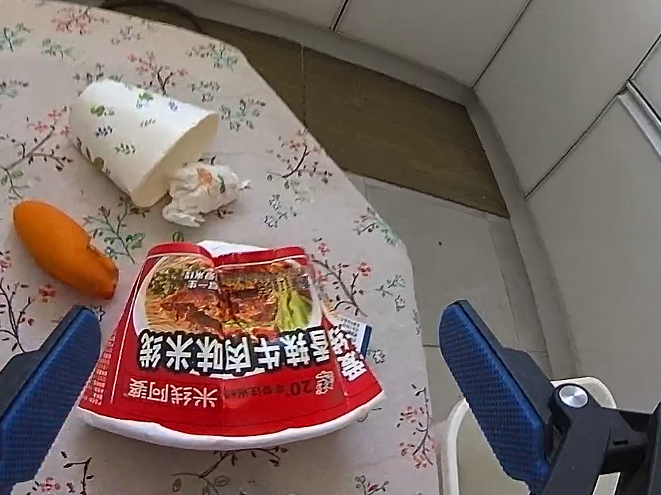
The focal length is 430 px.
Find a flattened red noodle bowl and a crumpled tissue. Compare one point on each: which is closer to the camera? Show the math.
Flattened red noodle bowl: pixel (230, 346), depth ≈ 16.0 cm
Crumpled tissue: pixel (198, 187), depth ≈ 25.0 cm
Compare the depths: 16.0 < 25.0
Closer: flattened red noodle bowl
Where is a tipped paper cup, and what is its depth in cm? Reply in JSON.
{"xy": [141, 142], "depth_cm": 23.9}
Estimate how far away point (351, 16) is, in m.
0.88
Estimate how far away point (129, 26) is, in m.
0.36
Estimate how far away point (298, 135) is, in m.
0.36
